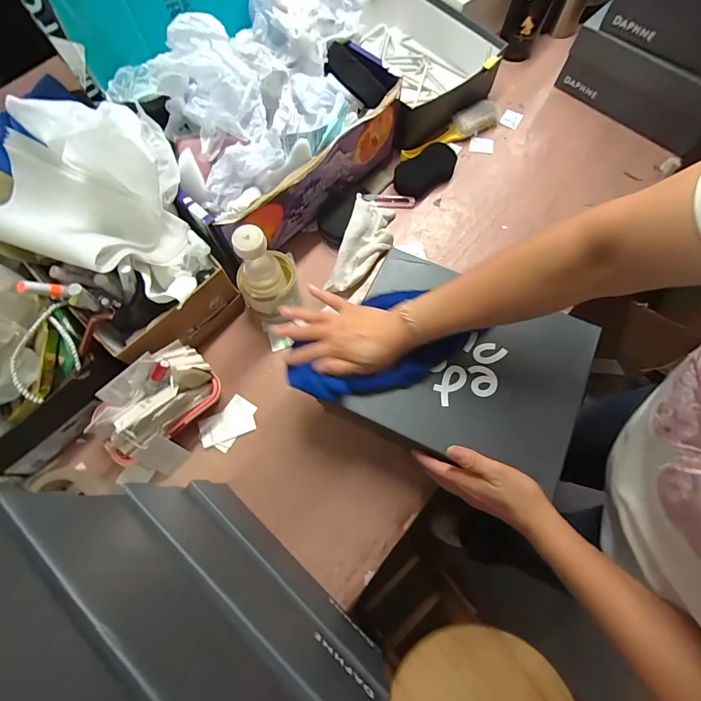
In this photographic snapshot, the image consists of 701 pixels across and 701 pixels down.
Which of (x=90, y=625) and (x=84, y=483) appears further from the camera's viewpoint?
(x=84, y=483)

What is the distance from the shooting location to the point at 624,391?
3.750 ft

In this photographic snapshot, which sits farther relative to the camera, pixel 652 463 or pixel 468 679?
pixel 468 679

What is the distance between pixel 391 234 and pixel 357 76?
0.823ft

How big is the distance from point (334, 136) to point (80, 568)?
0.592 m

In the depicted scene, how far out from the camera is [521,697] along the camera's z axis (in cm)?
52.1

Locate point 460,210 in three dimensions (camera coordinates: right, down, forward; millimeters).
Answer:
(206, -262, 688)

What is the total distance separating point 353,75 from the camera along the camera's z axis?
1.945 ft

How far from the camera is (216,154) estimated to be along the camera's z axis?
0.532 m

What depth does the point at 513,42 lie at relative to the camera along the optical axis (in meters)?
0.774

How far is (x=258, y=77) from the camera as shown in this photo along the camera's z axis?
0.530 meters

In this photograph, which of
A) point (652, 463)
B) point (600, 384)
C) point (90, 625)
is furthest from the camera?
point (600, 384)

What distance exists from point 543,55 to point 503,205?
415 millimetres

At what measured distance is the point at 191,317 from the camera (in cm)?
54.7

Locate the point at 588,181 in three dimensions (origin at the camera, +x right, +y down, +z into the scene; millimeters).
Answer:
(457, -326, 710)

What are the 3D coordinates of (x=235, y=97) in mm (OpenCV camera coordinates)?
(-157, -346, 505)

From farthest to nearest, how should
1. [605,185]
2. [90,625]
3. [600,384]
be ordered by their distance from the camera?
[600,384]
[605,185]
[90,625]

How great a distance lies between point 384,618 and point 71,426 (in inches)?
34.52

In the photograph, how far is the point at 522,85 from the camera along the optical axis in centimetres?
77.8

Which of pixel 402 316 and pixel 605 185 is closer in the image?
pixel 402 316

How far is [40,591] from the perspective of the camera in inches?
7.14

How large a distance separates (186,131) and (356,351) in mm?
466

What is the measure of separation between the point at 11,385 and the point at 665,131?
1.147 meters
